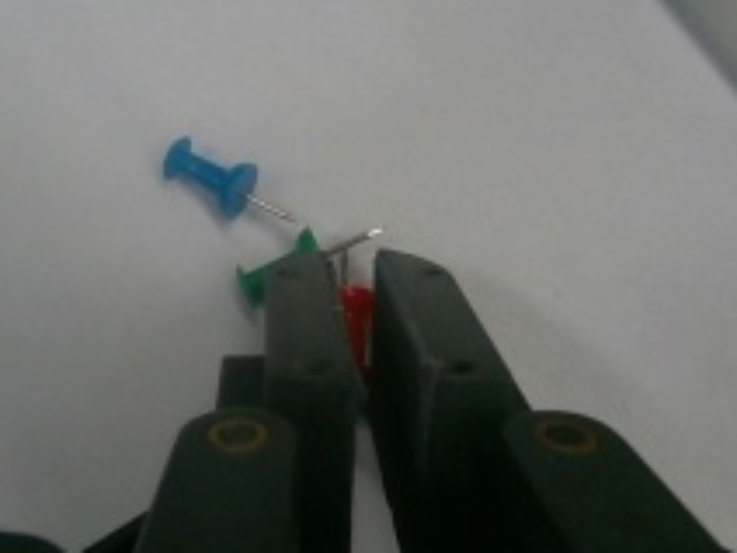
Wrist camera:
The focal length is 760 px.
1. Please report the distance between the lens and the spot at pixel <467, 467>. (in inches) Answer in a sentence.
As far as I can tell, the spot at pixel <467, 467> is 3.0 in from the camera.
2. Check whether the distance from the camera to the spot at pixel <349, 1> is below 2.2 in. Answer yes or no.
No.
3. Tell me how far into the scene the blue push pin sits, measured from the camera. (in inches) Answer in a sentence.
The blue push pin has a depth from the camera of 4.5 in.
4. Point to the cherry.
I can't tell, because I don't see any cherry.
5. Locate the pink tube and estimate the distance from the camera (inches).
There isn't a pink tube in this view.
